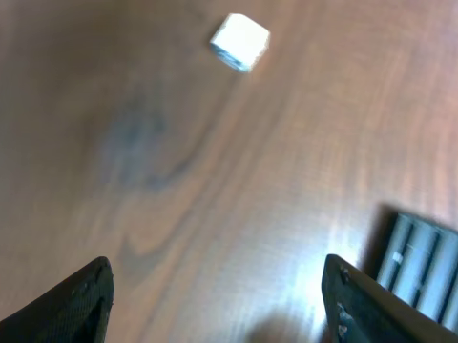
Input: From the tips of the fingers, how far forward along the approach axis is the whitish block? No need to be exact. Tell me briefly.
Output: Still 198 millimetres.
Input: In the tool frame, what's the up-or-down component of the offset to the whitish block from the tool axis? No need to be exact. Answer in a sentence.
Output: Nudge it 62 millimetres up.
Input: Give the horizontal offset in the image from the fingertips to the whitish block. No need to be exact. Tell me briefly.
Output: 21 millimetres right, roughly.
